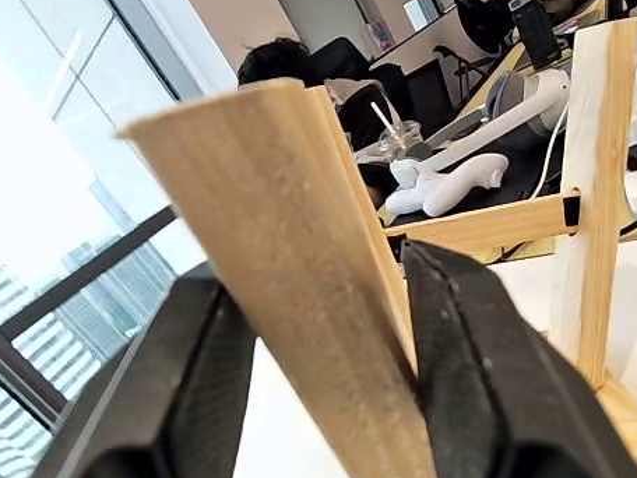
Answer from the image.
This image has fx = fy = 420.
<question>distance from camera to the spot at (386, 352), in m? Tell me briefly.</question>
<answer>0.082 m, roughly.</answer>
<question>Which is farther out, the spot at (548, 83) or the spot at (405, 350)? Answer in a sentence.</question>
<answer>That's the spot at (548, 83).</answer>
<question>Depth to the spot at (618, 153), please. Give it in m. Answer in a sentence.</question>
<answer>The camera is 0.201 m from the spot at (618, 153).</answer>
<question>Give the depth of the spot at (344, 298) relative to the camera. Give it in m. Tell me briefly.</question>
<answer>0.077 m, roughly.</answer>
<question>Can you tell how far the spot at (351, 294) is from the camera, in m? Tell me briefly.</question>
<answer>Around 0.077 m.</answer>
